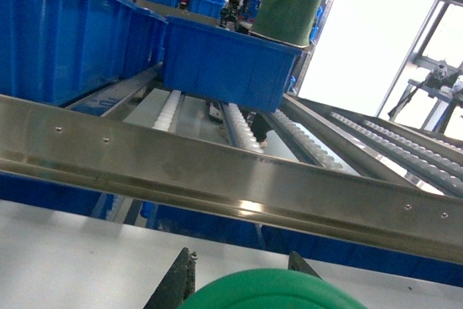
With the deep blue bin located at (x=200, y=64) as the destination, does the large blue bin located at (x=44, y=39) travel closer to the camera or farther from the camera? farther
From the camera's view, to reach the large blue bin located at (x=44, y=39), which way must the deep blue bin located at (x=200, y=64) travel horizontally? left
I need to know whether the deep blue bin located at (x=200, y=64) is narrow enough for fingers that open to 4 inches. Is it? Nope
